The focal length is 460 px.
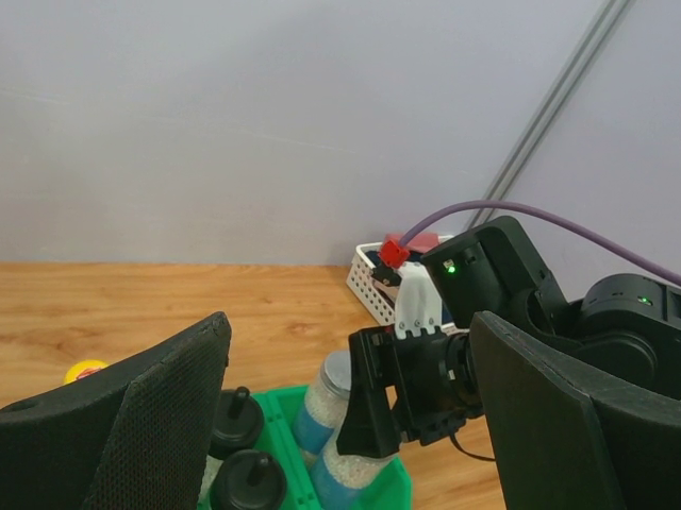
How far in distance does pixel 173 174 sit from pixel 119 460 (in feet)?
2.001

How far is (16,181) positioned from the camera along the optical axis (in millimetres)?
560

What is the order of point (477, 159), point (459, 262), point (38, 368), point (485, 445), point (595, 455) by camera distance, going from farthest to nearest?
point (477, 159) → point (485, 445) → point (38, 368) → point (459, 262) → point (595, 455)

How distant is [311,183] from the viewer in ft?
2.421

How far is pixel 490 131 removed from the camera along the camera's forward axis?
82.0 centimetres

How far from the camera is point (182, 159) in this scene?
2.053ft

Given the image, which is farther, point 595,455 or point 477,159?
point 477,159

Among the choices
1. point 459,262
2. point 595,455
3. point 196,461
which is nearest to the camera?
point 595,455

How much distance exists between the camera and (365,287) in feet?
2.638

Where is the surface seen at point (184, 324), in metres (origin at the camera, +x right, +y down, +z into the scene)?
(-0.215, 0.097, 0.641)

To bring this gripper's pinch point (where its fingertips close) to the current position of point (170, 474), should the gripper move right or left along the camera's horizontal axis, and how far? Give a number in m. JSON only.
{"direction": "left", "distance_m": 0.039}

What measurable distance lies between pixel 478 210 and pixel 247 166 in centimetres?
50.6

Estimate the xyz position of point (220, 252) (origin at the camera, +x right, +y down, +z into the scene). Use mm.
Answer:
(-194, -4, 754)

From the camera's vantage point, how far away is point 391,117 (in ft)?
2.351

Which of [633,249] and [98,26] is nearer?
[98,26]

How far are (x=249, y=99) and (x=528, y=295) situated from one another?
46.2 cm

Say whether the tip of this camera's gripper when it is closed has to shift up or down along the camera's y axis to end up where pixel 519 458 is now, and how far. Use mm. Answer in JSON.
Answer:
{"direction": "down", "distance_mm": 29}

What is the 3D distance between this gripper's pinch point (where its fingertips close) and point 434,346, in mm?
224

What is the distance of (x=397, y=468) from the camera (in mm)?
490

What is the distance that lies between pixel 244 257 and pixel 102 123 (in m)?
0.303

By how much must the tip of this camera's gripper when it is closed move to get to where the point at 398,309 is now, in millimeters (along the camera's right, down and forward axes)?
(45, 26, 238)

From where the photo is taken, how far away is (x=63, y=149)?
55.7cm

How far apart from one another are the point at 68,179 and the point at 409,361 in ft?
1.590

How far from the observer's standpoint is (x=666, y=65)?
67.8 cm

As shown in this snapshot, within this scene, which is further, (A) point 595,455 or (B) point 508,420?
(B) point 508,420

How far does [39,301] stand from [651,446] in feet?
2.214

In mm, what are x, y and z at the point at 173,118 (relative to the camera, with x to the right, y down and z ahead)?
(-210, -172, 586)
